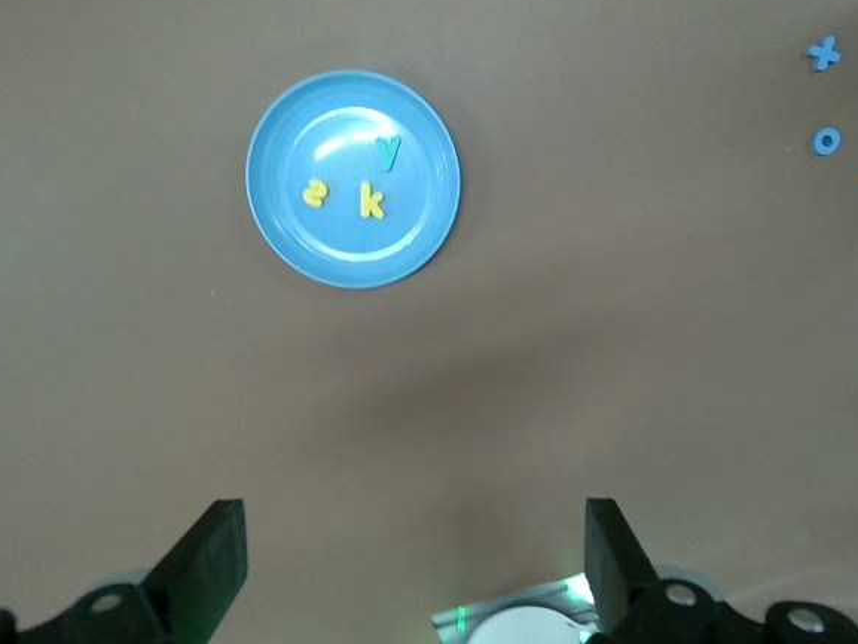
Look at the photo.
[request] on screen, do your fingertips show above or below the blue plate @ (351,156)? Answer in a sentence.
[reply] The fingertips appear below the blue plate @ (351,156) in the picture.
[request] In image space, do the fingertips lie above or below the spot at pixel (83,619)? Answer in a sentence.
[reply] In the photo, the fingertips are above the spot at pixel (83,619).
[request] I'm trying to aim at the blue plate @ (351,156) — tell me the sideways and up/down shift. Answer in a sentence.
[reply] Centering the claw on the blue plate @ (351,156) means moving it 3.4 in left and 6.2 in up.
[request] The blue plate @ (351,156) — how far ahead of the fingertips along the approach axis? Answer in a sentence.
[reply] The forward offset of the blue plate @ (351,156) from the gripper's fingertips along the tool axis is 15.5 in.
